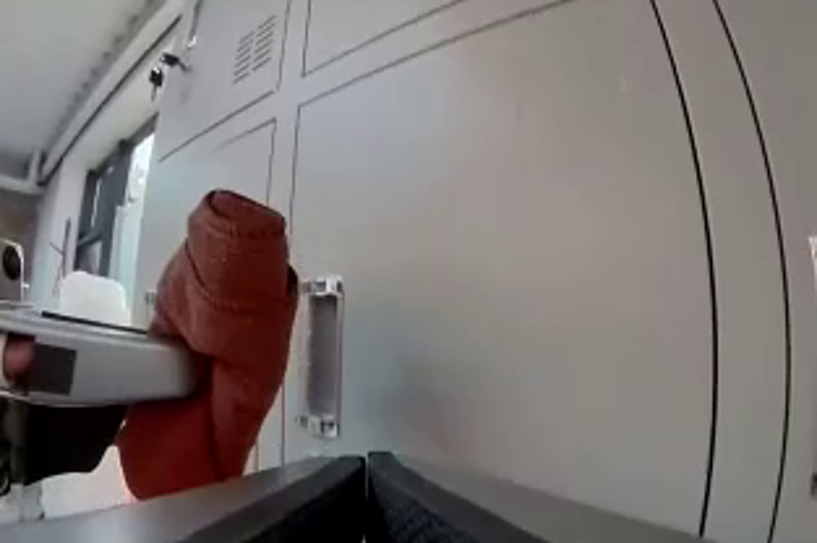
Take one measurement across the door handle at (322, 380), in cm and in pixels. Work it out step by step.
Actual size ≈ 10.9 cm
Opposite edges: (322, 278), (322, 437)
Size in pixels = 437 − 278 = 159 px
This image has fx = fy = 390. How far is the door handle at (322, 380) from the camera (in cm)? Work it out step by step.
Distance = focal length × actual size / size in pixels = 390 × 10.9 / 159 = 26.7 cm
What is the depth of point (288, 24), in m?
0.347
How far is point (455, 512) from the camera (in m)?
0.074
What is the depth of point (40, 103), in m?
2.553
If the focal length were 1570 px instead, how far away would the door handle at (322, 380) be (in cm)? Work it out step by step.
Distance = focal length × actual size / size in pixels = 1570 × 10.9 / 159 = 107.6 cm
